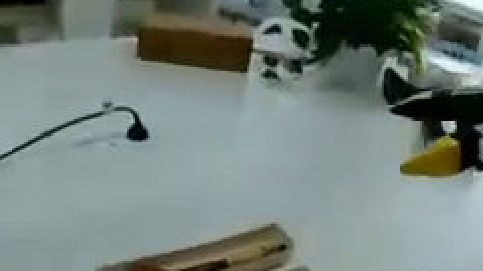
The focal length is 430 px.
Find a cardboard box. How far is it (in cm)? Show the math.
Position in the image: (209, 43)
Endpoints: (138, 34), (252, 49)
Size in pixels = √((252 − 138)² + (49 − 34)²) = 115 px
Actual size ≈ 30.3 cm
Distance = focal length × actual size ÷ size in pixels = 430 × 30.3 ÷ 115 = 113.3 cm
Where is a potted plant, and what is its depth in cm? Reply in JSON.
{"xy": [374, 13], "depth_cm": 104.3}
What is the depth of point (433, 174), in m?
0.319
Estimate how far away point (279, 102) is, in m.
0.966
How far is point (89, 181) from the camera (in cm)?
59.3
